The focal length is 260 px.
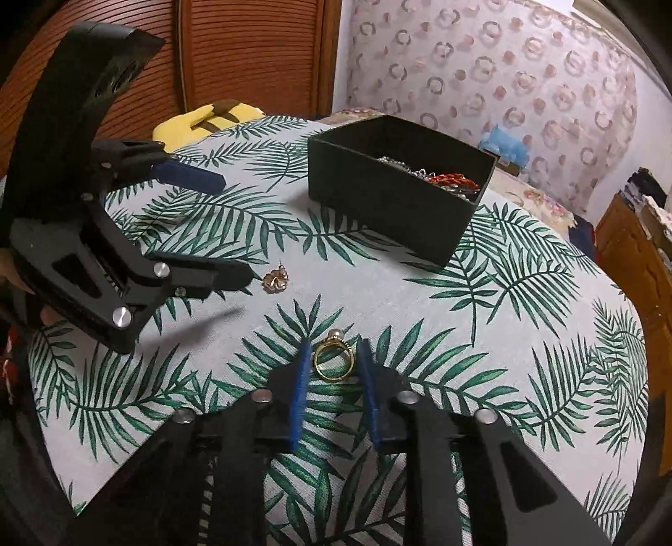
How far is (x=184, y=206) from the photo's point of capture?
20.5cm

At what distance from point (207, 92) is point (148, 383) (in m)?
0.973

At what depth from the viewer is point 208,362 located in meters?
0.122

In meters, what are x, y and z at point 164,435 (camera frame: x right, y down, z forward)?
(-0.050, 0.045, 0.054)

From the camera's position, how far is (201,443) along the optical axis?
0.199 ft

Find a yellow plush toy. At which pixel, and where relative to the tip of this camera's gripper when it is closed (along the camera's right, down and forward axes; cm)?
[210,118], offset (-34.4, -49.0, 41.4)

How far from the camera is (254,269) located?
16.2 centimetres

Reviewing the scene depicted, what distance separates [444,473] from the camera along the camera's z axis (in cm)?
4.6

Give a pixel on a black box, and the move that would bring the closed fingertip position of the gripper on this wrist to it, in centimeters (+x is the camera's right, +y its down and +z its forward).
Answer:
(378,196), offset (2.9, -9.6, 3.9)

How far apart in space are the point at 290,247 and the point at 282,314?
5.4 centimetres

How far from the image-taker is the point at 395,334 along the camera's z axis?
0.458 feet

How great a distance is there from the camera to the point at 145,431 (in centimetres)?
9.1

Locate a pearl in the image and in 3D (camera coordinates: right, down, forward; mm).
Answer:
(332, 358), at (-1, 39, 129)

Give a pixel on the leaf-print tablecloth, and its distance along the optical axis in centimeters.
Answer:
[461, 319], 14.8 centimeters

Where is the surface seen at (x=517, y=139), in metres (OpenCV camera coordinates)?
(1.334, -1.054, 1.316)

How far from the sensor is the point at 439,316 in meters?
0.148

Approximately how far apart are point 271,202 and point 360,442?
190 millimetres

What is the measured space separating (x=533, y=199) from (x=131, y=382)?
1357mm

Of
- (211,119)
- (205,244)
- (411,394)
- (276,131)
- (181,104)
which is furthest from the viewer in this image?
(181,104)

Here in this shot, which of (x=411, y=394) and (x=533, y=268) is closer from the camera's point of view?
(x=411, y=394)

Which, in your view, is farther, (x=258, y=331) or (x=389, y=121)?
(x=389, y=121)
